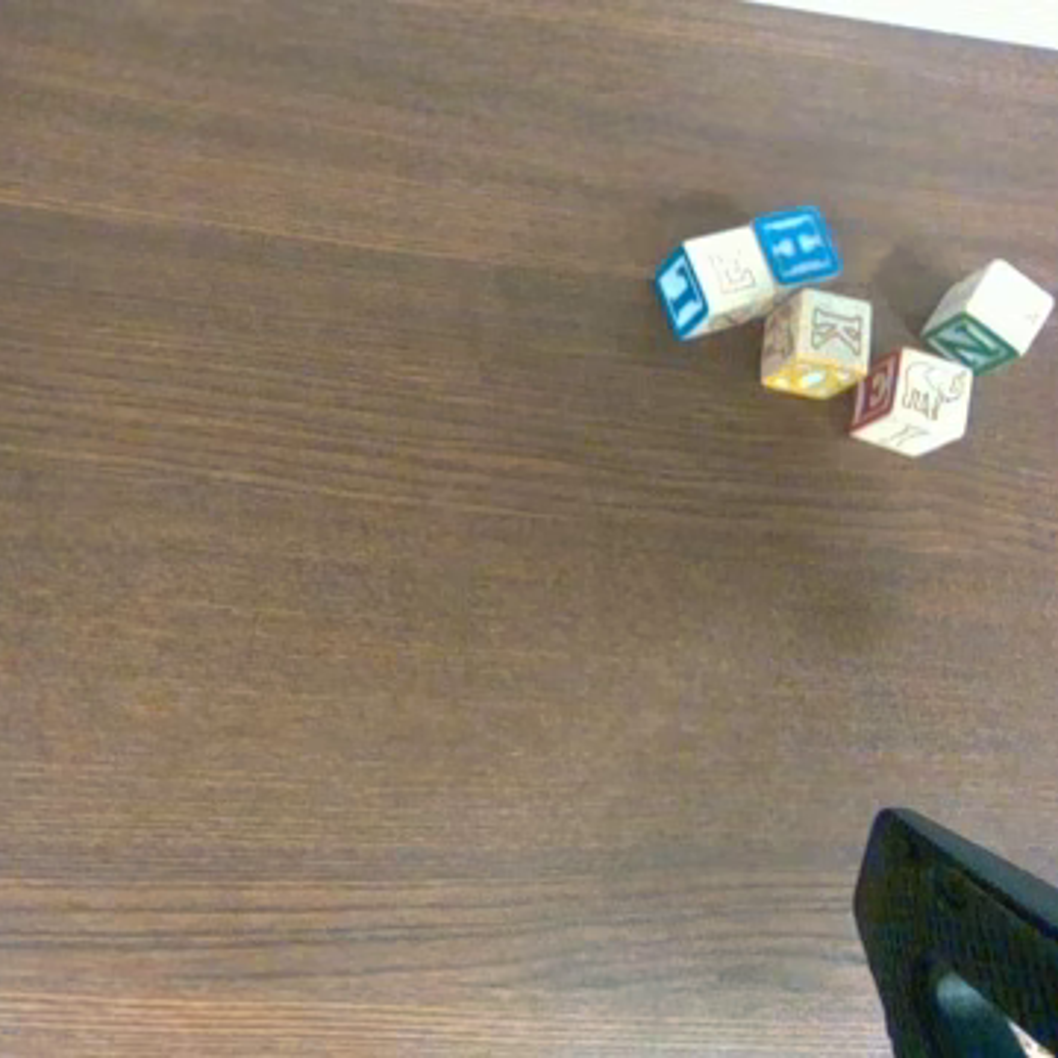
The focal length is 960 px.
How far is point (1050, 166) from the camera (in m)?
0.44
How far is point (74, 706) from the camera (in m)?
0.33
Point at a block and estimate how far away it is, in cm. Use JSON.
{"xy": [915, 386], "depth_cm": 37.0}
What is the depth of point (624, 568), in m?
0.37
